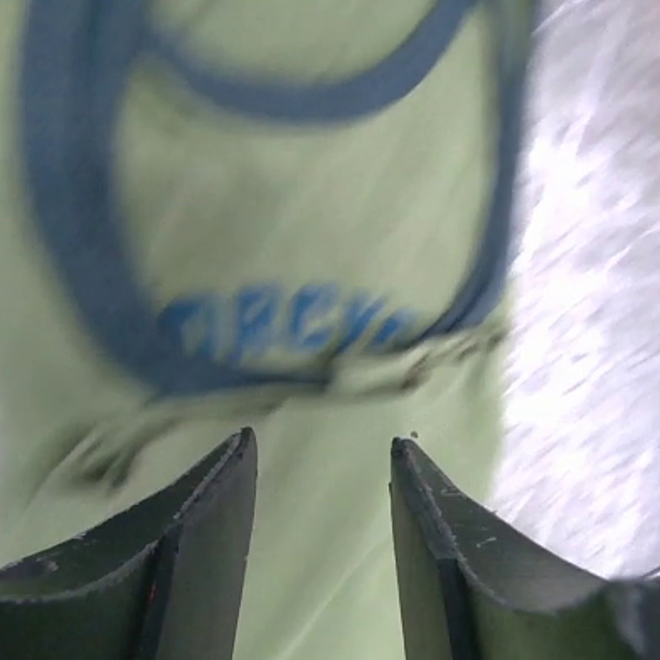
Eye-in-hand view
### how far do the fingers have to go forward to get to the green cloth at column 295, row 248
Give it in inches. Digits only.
4.7

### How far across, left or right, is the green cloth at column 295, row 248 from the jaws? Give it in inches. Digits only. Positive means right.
-0.6

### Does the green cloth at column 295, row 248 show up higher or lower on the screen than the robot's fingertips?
higher

